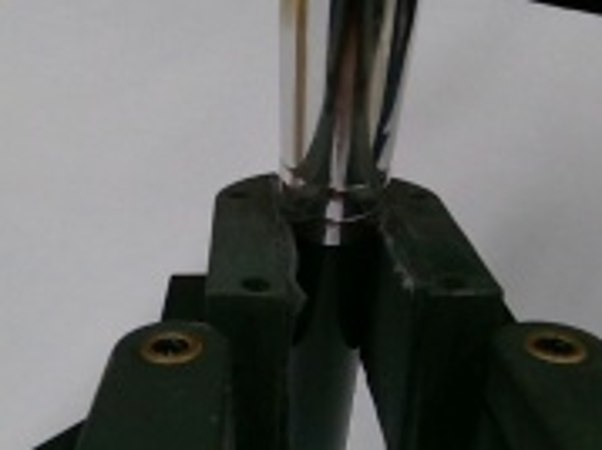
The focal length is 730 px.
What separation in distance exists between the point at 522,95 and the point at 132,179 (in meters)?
0.21

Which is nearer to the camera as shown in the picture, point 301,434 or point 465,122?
point 301,434

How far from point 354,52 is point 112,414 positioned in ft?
0.15

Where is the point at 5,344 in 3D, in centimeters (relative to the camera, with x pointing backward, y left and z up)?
(-22.9, 9.5, -3.8)

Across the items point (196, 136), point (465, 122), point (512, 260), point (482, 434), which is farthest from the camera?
point (465, 122)

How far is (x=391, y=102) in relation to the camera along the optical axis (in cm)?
8.9

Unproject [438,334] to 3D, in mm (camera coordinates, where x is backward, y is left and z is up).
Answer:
(-80, -15, -12)

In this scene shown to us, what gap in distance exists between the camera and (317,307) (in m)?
0.10

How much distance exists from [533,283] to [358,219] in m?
0.19

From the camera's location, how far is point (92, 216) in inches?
11.15

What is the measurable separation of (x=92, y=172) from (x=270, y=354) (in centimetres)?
24.5

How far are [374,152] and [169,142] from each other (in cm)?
24.9

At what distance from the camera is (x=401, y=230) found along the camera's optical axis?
0.09 m

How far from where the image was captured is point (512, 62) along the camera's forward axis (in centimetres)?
42.3

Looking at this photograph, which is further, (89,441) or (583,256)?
(583,256)

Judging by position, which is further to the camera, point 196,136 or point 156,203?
point 196,136

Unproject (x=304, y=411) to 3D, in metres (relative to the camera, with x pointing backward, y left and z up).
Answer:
(-0.109, 0.000, -0.028)

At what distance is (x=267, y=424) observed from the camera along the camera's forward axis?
0.267 ft

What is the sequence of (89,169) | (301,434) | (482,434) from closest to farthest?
1. (482,434)
2. (301,434)
3. (89,169)

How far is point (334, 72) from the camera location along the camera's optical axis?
0.276 ft

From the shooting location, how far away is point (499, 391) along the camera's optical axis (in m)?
0.07

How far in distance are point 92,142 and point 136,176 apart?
0.03 m

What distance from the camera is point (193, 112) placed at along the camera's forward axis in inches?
13.91
